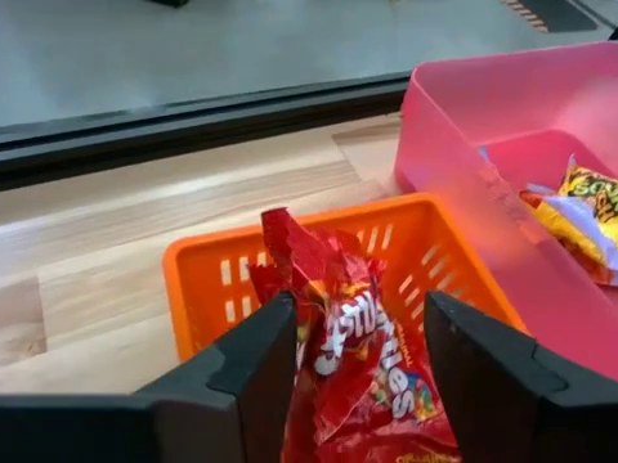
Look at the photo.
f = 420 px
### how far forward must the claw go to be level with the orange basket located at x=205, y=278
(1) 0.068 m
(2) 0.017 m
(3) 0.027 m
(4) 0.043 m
4

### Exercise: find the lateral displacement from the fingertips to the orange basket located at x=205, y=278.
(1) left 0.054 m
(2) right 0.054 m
1

